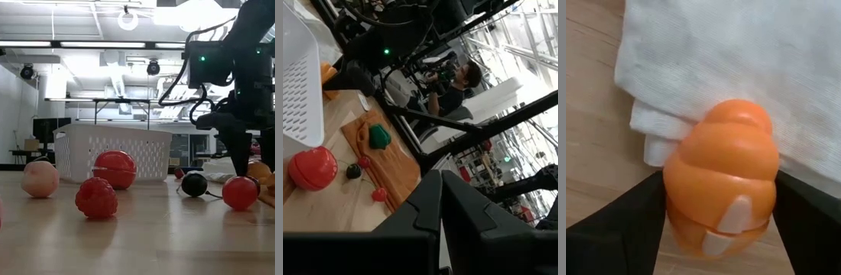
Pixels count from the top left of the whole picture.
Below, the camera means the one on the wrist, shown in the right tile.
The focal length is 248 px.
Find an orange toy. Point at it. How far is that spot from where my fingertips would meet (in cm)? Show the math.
Where the fingertips would meet: at (721, 179), depth ≈ 10.9 cm
Orange toy: at (721, 183), depth ≈ 8.1 cm
Forward = object depth - fingertip depth = 8.1 - 10.9 = -2.8 cm
Right of the fingertips ≈ -0.3 cm
Down from the fingertips ≈ -0.4 cm
Straight-line distance = sqrt(forward^2 + right^2 + down^2) = sqrt((-2.8)^2 + (-0.3)^2 + (-0.4)^2) = 2.8 cm
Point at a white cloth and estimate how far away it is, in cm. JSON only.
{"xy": [793, 84], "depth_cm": 9.7}
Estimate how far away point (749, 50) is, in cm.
9.2
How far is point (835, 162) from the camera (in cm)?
10.3
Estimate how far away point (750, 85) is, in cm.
9.6
